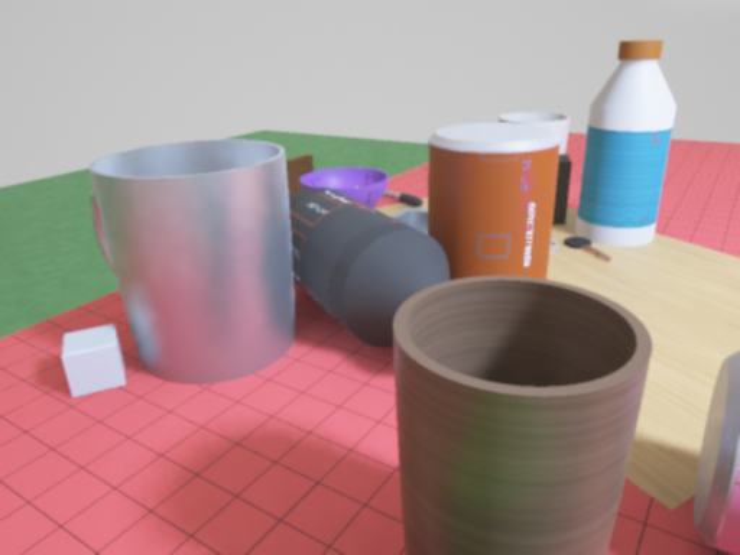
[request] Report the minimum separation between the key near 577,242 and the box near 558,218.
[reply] Around 40 mm
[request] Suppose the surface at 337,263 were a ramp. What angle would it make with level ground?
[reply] Around 59°
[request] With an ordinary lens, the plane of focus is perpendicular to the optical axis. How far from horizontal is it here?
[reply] Around 67°
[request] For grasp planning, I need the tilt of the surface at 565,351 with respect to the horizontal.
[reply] Around 89°
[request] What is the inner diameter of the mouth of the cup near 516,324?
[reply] Around 58 mm
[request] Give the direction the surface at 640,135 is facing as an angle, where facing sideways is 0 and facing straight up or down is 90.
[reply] Around 0°
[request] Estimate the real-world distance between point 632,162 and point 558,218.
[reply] Around 90 mm
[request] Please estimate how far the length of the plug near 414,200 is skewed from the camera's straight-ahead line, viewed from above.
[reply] Around 38°
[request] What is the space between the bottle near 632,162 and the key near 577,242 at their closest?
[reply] Around 4 mm
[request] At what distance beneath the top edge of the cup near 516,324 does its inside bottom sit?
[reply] Around 91 mm
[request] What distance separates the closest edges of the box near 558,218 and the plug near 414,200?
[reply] Around 121 mm
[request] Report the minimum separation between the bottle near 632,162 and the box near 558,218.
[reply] Around 11 mm
